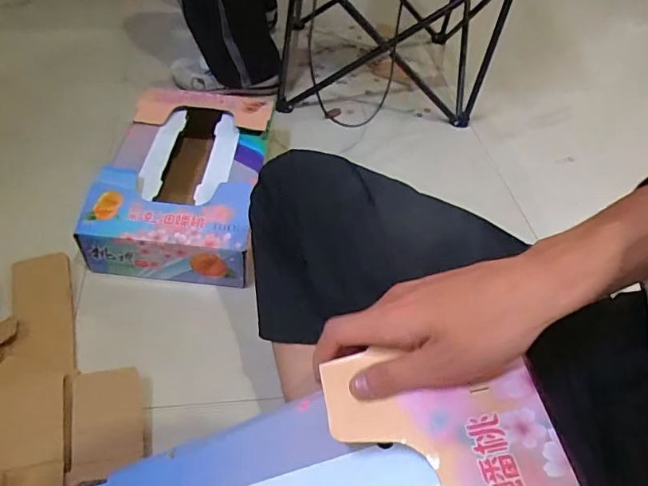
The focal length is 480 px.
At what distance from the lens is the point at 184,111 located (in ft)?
2.886

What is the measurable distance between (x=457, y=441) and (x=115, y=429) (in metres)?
0.451

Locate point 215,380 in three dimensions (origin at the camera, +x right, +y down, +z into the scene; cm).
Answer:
(-15.1, 19.1, 66.4)

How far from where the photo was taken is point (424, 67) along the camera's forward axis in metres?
1.370

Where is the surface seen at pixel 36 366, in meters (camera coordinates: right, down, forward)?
(-0.373, 0.159, 0.608)

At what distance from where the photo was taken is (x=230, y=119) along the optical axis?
2.856 ft

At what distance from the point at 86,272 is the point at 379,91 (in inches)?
31.97

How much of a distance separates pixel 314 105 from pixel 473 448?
3.092ft

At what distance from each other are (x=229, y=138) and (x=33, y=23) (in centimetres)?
72.2

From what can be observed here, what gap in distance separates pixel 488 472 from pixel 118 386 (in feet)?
1.605

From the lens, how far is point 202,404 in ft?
2.105

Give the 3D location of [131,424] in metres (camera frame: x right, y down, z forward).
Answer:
(-0.238, 0.224, 0.588)

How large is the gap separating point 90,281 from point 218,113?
38.8 cm

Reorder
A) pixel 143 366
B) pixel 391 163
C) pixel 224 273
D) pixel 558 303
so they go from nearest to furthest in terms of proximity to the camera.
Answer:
pixel 558 303 < pixel 143 366 < pixel 224 273 < pixel 391 163

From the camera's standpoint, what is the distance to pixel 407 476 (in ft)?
1.024

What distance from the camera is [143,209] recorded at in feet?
2.327

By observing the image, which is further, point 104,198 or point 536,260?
point 104,198

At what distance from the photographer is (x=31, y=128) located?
112.4cm

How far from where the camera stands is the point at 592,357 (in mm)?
365

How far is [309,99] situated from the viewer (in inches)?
44.10

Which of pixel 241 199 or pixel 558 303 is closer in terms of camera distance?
pixel 558 303

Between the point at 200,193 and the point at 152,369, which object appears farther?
the point at 200,193

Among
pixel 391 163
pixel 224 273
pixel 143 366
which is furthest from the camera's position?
pixel 391 163
